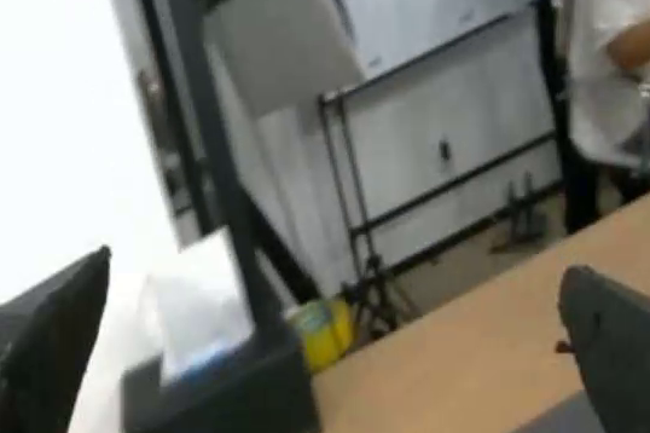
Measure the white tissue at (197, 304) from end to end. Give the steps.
Physical size ~ 11.0 cm
Endpoints: (146, 318), (244, 292)
Size in pixels = sqrt((244 - 146)**2 + (318 - 292)**2) = 101 px
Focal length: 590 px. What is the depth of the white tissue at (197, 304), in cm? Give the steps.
Depth = focal length * physical size / size in pixels = 590 * 11.0 / 101 = 64.3 cm
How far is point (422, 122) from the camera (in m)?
3.157
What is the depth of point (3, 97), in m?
0.631
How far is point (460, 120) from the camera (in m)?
3.201
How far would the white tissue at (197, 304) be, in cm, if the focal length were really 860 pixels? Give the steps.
Depth = focal length * physical size / size in pixels = 860 * 11.0 / 101 = 93.7 cm
